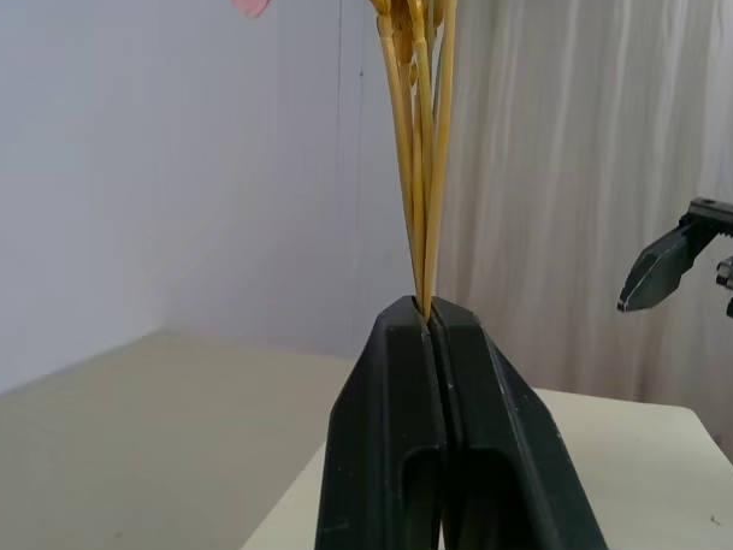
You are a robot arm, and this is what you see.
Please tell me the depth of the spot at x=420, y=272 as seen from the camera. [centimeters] About 8.2 centimeters
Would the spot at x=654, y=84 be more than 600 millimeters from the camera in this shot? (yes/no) Yes
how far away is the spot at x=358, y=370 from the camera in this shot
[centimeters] About 7.3 centimeters
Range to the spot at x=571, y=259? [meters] About 1.298 meters
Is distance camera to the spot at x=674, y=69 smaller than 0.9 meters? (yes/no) No
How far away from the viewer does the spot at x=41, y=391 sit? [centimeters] About 59.2 centimeters
